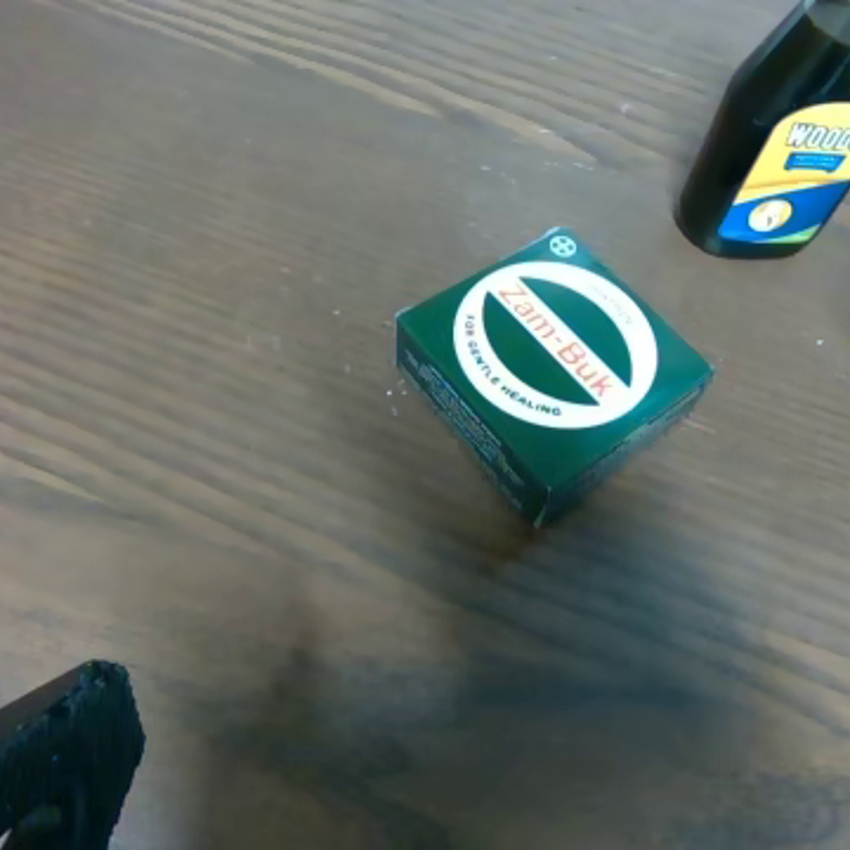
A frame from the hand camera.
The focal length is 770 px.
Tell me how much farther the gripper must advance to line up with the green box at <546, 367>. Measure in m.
0.120 m
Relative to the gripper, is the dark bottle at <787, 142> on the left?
No
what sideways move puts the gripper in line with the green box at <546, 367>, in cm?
Right: 1.8 cm
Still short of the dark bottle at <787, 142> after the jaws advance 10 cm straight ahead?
Yes
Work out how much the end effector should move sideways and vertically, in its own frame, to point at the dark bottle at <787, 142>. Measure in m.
Right: 0.092 m, up: 0.048 m
